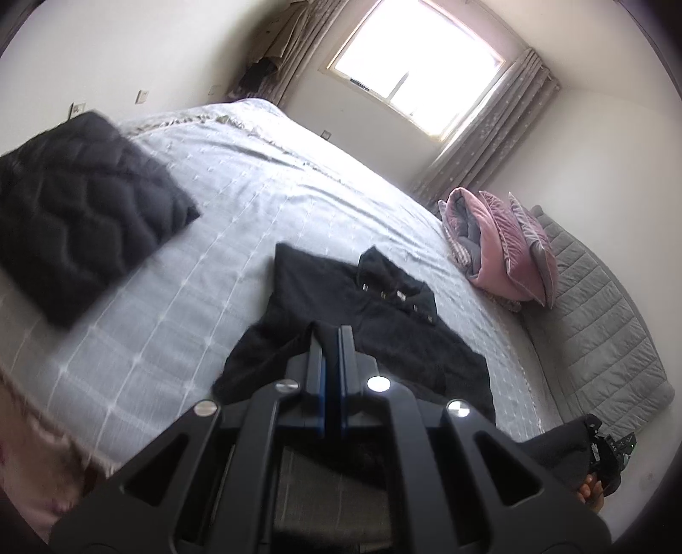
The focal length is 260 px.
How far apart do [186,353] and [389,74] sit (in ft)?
9.705

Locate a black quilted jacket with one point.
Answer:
(81,213)

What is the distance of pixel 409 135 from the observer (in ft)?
8.005

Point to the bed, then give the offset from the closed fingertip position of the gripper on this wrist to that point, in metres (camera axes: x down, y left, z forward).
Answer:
(239, 239), offset (-0.096, 0.172, 0.341)

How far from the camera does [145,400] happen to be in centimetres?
20.5

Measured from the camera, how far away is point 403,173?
267.0 cm

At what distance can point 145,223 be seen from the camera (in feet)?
0.936

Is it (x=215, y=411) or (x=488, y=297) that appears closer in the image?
(x=215, y=411)

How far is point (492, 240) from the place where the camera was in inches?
43.65

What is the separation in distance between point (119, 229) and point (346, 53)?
2839mm

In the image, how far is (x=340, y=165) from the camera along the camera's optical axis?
1215 mm

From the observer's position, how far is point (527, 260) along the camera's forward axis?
1.005m

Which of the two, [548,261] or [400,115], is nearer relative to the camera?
[548,261]

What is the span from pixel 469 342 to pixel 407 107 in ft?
8.563

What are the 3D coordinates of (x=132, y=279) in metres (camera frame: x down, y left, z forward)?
(0.011, 0.275, 0.289)

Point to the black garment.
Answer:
(367, 324)

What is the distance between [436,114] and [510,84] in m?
1.001

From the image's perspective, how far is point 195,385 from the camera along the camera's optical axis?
0.256m

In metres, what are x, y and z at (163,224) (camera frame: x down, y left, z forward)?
(-0.067, 0.239, 0.315)
